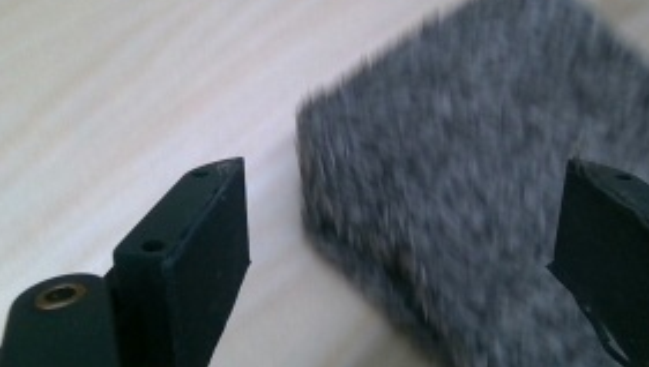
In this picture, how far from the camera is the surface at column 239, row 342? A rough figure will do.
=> 15 cm.
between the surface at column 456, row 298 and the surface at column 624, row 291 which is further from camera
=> The surface at column 456, row 298.
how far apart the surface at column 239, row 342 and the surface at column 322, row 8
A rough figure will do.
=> 14 cm.
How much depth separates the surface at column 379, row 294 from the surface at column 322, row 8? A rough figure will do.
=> 6 cm.
